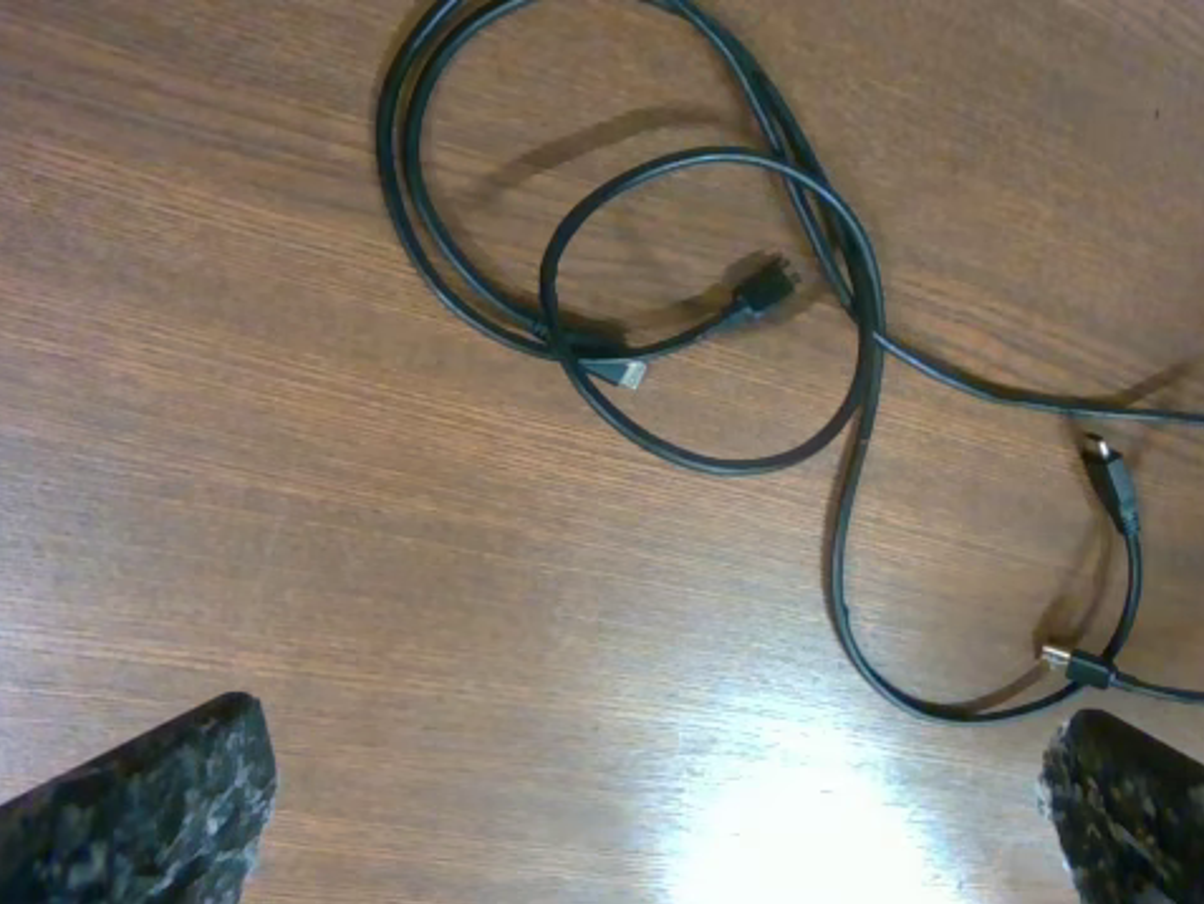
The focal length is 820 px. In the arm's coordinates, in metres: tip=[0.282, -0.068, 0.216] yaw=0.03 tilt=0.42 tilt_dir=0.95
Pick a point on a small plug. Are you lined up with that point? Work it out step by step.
Small plug: pixel (1101, 458)
Where the gripper would land: (522, 468)
Error right in the image ≈ 0.262 m
Error up in the image ≈ -0.002 m
Image right, in the arm's axes = (cos(yaw), sin(yaw)) = (cos(0.03), sin(0.03)) = (1.000, 0.030)
Image up, in the arm's axes = (-sin(yaw), cos(yaw)) = (-0.030, 1.000)
Move = error right × image right + error up × image up = 0.262 × (1.000, 0.030) + (-0.002) × (-0.030, 1.000) = (0.262, 0.006) m
Goal = tip + move = (0.282, -0.068) + (0.262, 0.006) = (0.544, -0.062) m
Length of the move = √(0.262² + 0.006²) = 0.262 m
Lined up (within 0.02 m)? 0.262 ≥ 0.02, so no
